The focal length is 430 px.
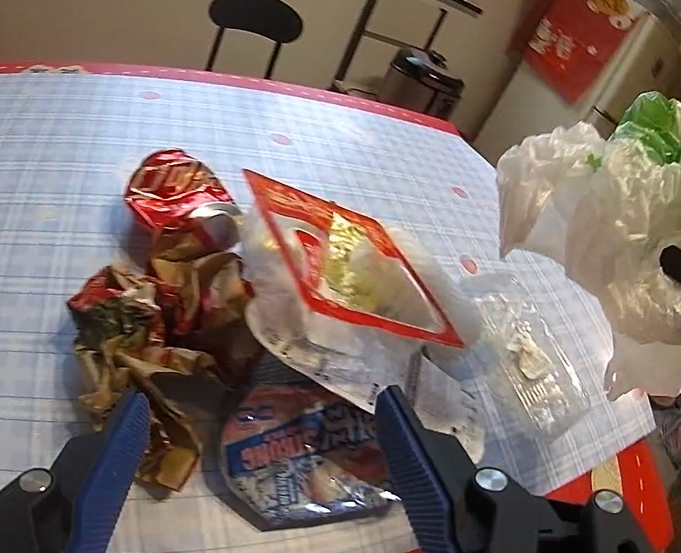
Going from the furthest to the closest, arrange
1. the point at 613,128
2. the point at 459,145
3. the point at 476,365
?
the point at 613,128 → the point at 459,145 → the point at 476,365

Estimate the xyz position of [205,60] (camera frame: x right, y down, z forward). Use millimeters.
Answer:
(-422, -728, 1266)

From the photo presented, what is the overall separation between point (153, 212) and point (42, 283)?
0.343ft

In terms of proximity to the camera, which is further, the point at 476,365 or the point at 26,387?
the point at 476,365

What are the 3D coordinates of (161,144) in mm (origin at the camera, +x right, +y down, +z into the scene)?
(-189, -145, 424)

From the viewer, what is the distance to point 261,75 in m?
1.442

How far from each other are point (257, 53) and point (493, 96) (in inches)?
48.98

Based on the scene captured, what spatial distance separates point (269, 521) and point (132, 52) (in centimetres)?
136.9

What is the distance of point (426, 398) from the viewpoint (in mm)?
260

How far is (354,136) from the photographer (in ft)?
1.966

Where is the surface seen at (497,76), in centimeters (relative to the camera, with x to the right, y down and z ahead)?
(81.1, -97.7, 189.2)

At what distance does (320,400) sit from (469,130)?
2164 mm

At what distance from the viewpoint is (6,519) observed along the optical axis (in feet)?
0.151

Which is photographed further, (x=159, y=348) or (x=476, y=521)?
(x=159, y=348)

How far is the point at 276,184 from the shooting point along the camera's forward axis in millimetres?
275

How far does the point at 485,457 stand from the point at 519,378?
0.109 meters

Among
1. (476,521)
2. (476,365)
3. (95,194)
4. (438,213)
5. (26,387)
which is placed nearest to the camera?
(476,521)

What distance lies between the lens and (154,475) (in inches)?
8.22

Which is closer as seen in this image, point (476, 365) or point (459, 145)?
point (476, 365)

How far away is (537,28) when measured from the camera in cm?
155.7

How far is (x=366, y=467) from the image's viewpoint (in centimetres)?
25.6

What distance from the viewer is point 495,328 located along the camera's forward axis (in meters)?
0.440

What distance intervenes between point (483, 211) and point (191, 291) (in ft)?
1.549
